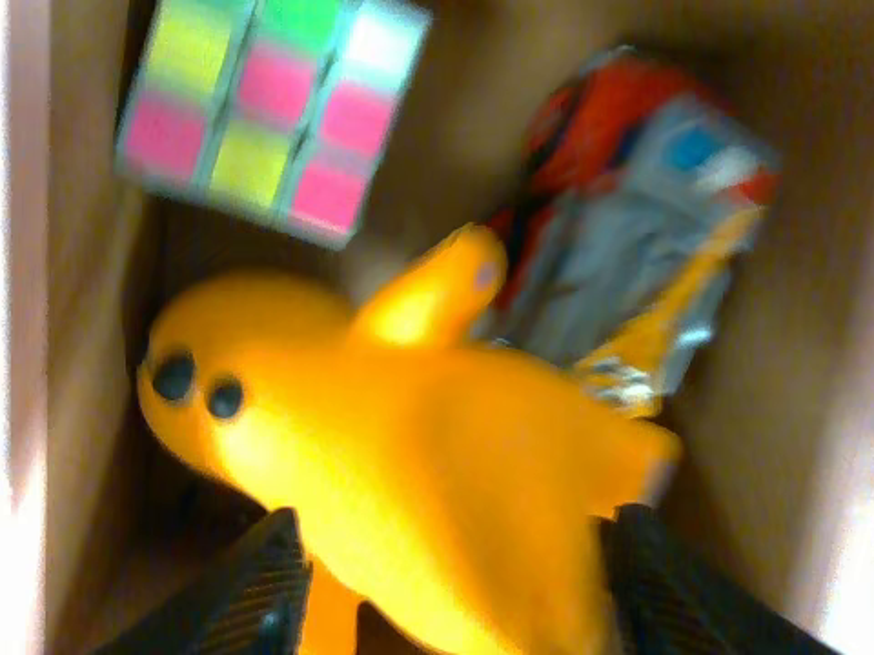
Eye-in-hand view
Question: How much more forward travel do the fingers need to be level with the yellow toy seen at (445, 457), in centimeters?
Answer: 2.9 centimeters.

